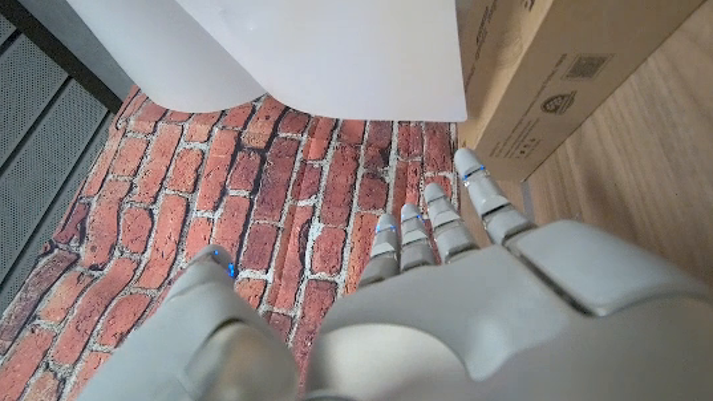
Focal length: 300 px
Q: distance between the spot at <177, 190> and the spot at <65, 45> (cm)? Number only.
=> 113.8
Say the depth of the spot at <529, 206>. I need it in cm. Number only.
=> 28.2
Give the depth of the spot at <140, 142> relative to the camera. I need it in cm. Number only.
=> 69.8
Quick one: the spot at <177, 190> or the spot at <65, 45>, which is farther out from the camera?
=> spot at <65, 45>
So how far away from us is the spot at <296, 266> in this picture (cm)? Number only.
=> 56.5
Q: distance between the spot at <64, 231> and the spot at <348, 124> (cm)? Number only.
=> 62.8
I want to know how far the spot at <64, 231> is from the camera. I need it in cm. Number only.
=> 64.7
